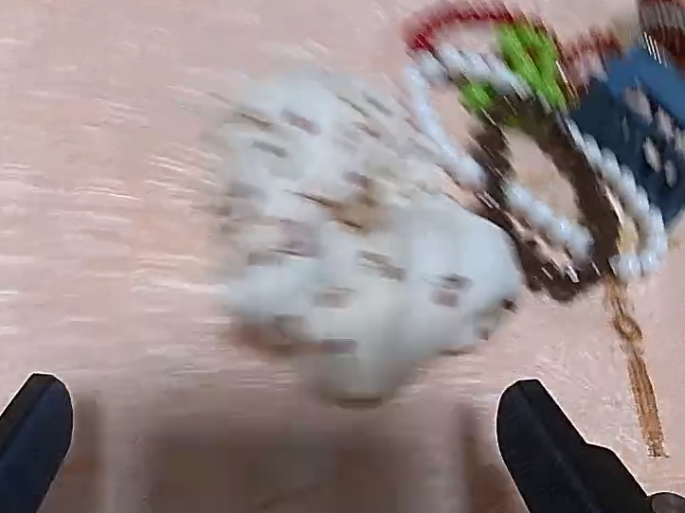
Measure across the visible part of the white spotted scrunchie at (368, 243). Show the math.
Physical size ≈ 7.8 cm
Edges: (230, 113), (437, 359)
Size in the image = √((437 − 230)² + (359 − 113)²) = 322 px
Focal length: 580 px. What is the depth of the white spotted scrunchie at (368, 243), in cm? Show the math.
Distance = focal length × physical size ÷ size in the image = 580 × 7.8 ÷ 322 = 14.0 cm
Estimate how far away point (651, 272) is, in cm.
17.4
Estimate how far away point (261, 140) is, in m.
0.140
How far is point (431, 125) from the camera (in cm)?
20.4
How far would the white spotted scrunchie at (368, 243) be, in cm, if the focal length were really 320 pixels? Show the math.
Distance = focal length × physical size ÷ size in the image = 320 × 7.8 ÷ 322 = 7.8 cm
